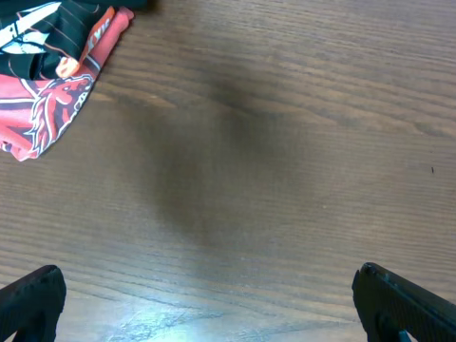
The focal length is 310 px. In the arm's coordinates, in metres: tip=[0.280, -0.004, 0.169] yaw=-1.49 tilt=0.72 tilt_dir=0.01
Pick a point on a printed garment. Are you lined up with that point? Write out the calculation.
Printed garment: at (16, 112)
Going straight down, the gripper lands at: (196, 264)
Offset right in the picture ~ -0.160 m
Offset up in the picture ~ 0.127 m
Picture right, in the arm's axes = (cos(yaw), sin(yaw)) = (cos(-1.49), sin(-1.49)) = (0.081, -0.997)
Picture up, in the arm's axes = (-sin(yaw), cos(yaw)) = (0.997, 0.081)
Move = offset right * picture right + offset up * picture up = -0.160 * (0.081, -0.997) + 0.127 * (0.997, 0.081) = (0.114, 0.170) m
Goal = tip + move = (0.280, -0.004) + (0.114, 0.170) = (0.394, 0.166) m
Length of the move = sqrt(0.114**2 + 0.170**2) = 0.205 m
Lined up (within 0.02 m)? 0.205 >= 0.02, so no
